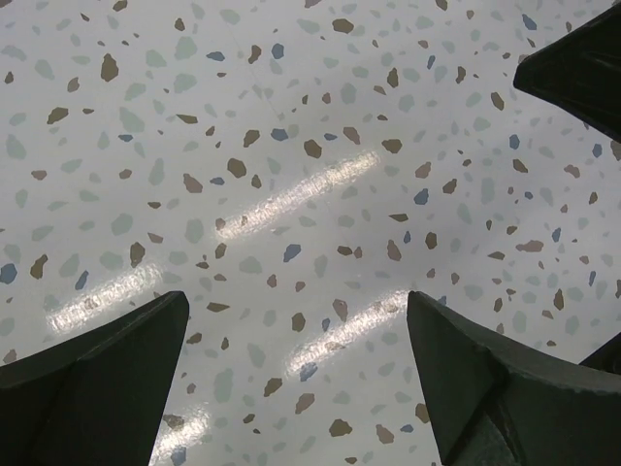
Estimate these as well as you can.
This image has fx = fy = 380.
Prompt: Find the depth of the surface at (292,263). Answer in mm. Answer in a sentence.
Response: The distance from the camera to the surface at (292,263) is 332 mm.

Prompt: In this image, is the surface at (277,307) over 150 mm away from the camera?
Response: yes

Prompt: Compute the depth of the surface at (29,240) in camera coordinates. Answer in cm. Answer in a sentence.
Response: The surface at (29,240) appears at a camera distance of 29.8 cm.

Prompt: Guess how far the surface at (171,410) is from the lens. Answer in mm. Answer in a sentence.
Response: The range from the camera to the surface at (171,410) is 302 mm.

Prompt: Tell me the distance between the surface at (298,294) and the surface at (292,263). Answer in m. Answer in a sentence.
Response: distance from the surface at (298,294) to the surface at (292,263) is roughly 0.027 m

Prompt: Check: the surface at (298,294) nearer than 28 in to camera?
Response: yes

